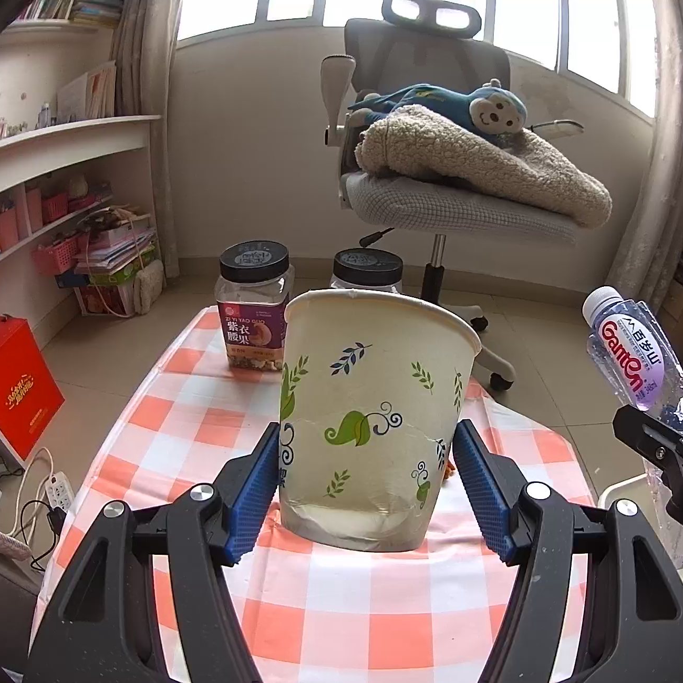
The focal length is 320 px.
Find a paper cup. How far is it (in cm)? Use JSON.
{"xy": [375, 366], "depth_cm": 9.5}
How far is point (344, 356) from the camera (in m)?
0.096
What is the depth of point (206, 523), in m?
0.066
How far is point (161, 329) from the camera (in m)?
0.964
